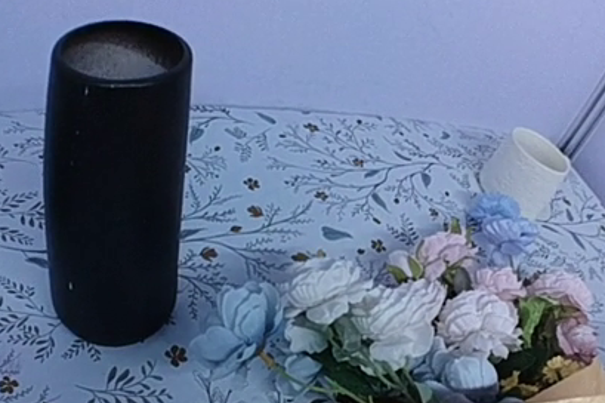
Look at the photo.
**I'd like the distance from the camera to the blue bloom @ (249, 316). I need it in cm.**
28.5 cm from the camera.

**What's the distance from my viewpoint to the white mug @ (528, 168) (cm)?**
Close to 56.1 cm.

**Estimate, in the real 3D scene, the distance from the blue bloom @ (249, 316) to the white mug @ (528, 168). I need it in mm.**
Straight line: 442 mm.

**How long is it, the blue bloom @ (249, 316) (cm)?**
Looks like 6.1 cm.

